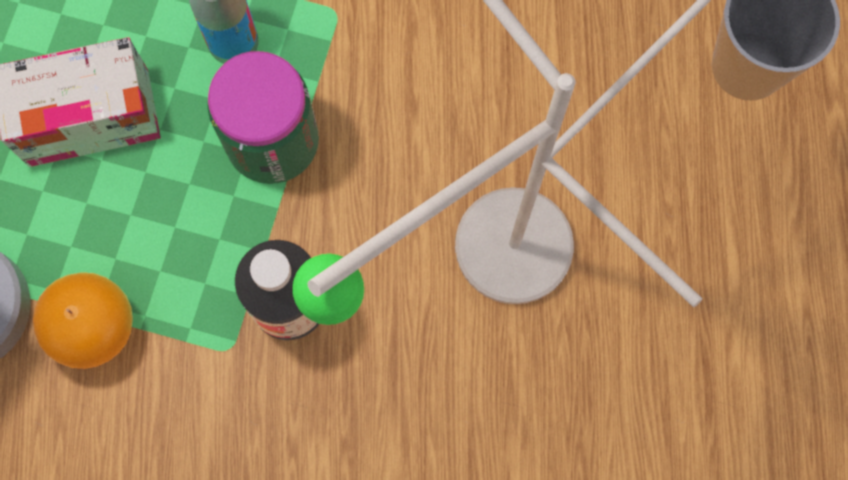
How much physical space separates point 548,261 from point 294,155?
240 mm

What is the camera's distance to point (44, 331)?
1006 millimetres

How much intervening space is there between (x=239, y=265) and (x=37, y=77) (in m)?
0.250

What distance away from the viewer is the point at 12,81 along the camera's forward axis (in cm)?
104.8

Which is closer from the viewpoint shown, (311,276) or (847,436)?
(311,276)

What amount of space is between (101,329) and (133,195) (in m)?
0.149

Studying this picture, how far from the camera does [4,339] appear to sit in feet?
3.413

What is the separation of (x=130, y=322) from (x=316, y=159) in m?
0.221

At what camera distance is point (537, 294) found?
3.511ft

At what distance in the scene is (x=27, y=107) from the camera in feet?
3.420

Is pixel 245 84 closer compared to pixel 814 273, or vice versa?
pixel 245 84

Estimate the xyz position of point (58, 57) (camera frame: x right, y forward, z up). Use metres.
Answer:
(-0.314, 1.053, 0.157)

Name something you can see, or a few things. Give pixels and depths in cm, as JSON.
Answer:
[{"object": "bottle", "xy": [273, 288], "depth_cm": 94.6}, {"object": "box", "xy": [76, 102], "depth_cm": 104.4}]

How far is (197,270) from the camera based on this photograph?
1087 millimetres

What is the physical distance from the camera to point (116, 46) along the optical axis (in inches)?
41.57

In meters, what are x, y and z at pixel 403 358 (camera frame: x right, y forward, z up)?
(-0.018, 1.070, -0.104)

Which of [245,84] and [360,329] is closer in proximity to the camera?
[245,84]

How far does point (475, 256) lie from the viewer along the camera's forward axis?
1.078 m
